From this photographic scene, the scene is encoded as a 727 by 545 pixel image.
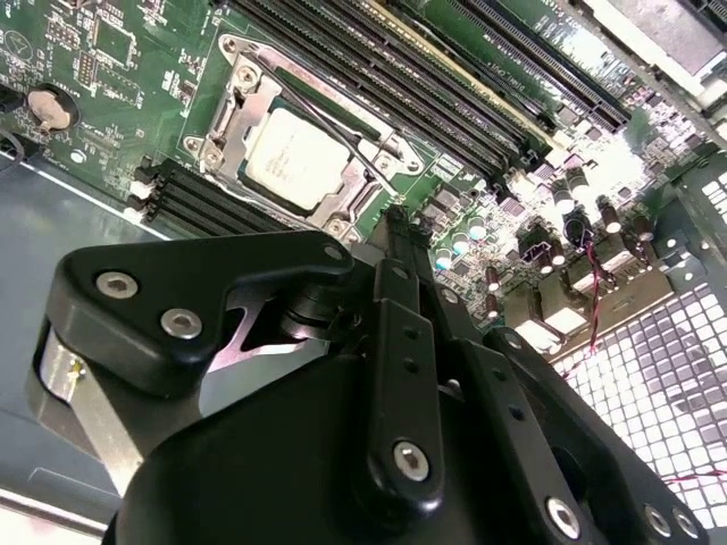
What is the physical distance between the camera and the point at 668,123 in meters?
0.178

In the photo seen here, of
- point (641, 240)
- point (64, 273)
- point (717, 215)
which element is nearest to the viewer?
point (64, 273)

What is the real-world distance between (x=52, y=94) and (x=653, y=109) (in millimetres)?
264

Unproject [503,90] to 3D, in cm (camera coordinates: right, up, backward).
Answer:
(5.7, 7.2, -18.0)

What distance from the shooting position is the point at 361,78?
0.602 feet

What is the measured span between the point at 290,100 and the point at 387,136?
45mm

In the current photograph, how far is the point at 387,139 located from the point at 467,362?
5.27 inches

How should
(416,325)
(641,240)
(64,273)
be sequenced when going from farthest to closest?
1. (641,240)
2. (416,325)
3. (64,273)

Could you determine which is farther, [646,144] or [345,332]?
[646,144]

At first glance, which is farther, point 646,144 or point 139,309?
point 646,144

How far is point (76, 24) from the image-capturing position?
0.191 meters

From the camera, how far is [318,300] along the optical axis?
10.9 cm

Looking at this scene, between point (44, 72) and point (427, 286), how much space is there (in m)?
0.210

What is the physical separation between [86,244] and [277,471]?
22.1cm

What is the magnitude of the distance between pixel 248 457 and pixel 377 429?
0.018 meters

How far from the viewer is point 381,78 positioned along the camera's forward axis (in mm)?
182

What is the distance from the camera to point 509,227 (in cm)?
22.5

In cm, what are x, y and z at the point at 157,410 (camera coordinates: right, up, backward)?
(-3.2, -2.2, -7.0)

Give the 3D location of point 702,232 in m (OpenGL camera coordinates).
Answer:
(0.134, 0.015, -0.176)

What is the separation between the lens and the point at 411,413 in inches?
2.78

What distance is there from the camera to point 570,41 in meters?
0.164

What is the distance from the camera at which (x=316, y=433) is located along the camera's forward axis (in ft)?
0.225

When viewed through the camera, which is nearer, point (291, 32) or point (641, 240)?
point (291, 32)
